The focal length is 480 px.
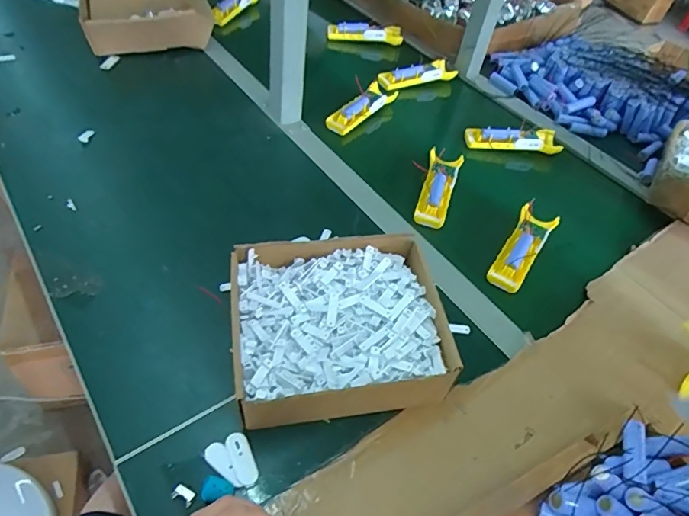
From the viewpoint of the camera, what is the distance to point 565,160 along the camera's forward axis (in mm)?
825

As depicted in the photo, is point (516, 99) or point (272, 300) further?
point (516, 99)

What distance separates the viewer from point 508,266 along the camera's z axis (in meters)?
0.62

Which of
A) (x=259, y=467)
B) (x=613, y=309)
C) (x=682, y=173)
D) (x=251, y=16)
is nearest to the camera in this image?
(x=259, y=467)

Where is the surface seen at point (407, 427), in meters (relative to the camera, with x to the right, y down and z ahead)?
(0.062, 0.168, 0.473)

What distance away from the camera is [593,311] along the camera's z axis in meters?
0.60

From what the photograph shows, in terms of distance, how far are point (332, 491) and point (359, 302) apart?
18.0 cm

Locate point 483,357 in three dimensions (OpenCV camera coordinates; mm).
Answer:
(155, 112, 537)

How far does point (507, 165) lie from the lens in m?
0.83

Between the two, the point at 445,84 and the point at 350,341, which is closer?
the point at 350,341

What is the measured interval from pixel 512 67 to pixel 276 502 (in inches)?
36.10

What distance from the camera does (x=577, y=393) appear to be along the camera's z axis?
513mm

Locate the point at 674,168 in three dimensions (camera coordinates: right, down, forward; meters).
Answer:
(0.487, -0.133, 0.713)

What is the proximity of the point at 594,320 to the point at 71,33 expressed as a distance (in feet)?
3.06

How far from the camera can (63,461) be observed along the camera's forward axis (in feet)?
3.33

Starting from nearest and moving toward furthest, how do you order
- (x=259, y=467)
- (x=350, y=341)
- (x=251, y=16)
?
(x=259, y=467) → (x=350, y=341) → (x=251, y=16)

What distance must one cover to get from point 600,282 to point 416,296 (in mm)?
293

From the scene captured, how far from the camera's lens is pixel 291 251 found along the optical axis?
537 mm

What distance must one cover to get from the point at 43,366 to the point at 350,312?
85.4cm

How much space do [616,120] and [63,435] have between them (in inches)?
53.55

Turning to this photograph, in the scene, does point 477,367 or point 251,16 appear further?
point 251,16

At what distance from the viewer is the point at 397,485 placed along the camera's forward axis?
435 mm

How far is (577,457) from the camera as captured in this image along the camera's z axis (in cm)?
44.7
